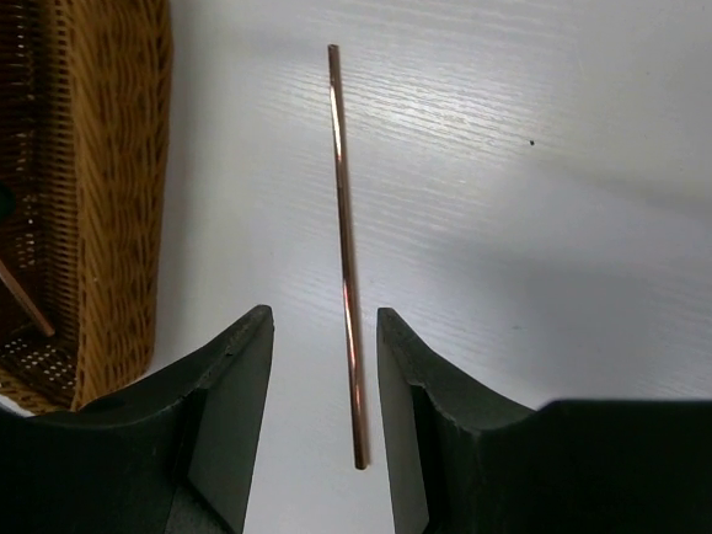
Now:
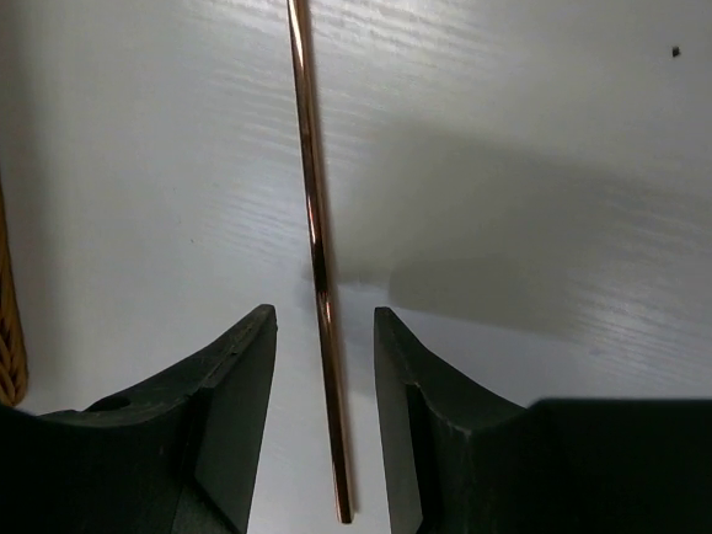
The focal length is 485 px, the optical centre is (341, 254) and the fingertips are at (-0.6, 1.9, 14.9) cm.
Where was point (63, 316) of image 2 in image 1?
[184, 307]
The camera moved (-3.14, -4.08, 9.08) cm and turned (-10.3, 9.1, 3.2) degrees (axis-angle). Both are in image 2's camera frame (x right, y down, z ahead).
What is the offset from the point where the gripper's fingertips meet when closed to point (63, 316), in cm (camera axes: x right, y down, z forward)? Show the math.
Match in image 1: (184, 307)
Lens distortion: small
Without the rotation = (184, 307) rotated by (10.3, -9.1, -3.2) degrees = (95, 232)
Shift in y = 232 - 316 = -84 px
Pixels from centre = 232 - 254 = -22 px
Depth = (focal length · move down - pixels from centre · move ahead) / shift = (485 · (-4.08) - (-22) · 9.08) / (-84) = (-1978.8 - (-199.76)) / (-84) = -1779.04 / (-84) = 21.2 cm
Right of the camera = (x - centre x) · depth / focal length = (63 - 341) · 21.2 / 485 = -12.2 cm
Down from the camera = (y - centre y) · depth / focal length = (316 - 254) · 21.2 / 485 = 2.7 cm
Offset = (right, down, depth) - fingertips = (-12.2, 2.7, 21.2) - (-0.6, 1.9, 14.9) = (-11.6, 0.8, 6.3) cm
Between the fingers? no
